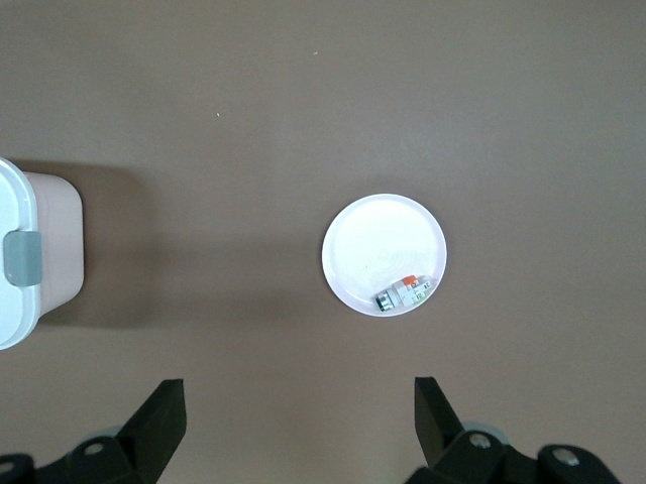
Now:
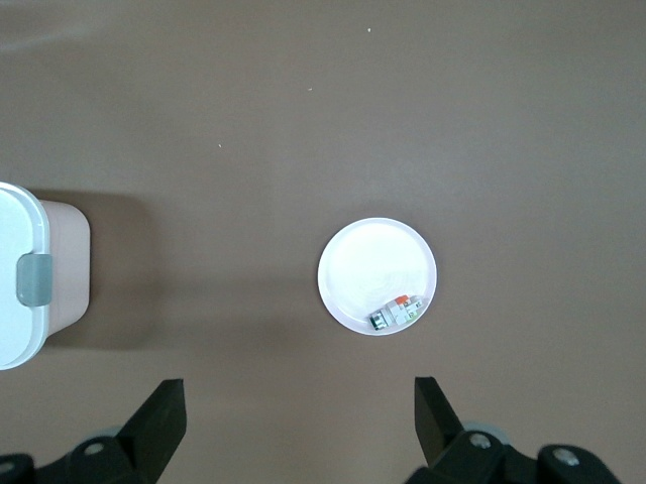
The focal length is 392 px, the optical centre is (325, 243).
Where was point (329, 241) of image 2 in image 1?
[335, 218]
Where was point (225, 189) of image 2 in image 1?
[224, 161]
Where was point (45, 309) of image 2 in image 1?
[36, 288]
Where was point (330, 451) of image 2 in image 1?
[333, 430]
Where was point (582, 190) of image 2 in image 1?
[605, 166]
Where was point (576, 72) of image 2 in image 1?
[607, 35]
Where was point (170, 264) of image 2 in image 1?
[167, 241]
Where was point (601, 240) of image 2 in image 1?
[620, 220]
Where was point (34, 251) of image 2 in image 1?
[21, 228]
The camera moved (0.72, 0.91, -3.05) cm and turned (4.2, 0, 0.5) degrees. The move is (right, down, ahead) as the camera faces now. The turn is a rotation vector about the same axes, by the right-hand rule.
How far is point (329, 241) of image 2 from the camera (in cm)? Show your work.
Same point in image 1: (335, 218)
Lens distortion: small
Corrected for the turn = (335, 218) rotated by (-4.2, 0, -0.5) degrees = (335, 247)
Parallax in x = 335 - 329 = 6 px, too small to triangulate
Depth by eye ≈ 60.8 cm
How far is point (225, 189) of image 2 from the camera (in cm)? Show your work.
Same point in image 1: (224, 161)
Lens distortion: small
Corrected for the turn = (224, 161) rotated by (-4.2, 0, -0.5) degrees = (225, 191)
Parallax in y = 191 - 189 = 2 px, too small to triangulate
Depth by eye ≈ 62.2 cm
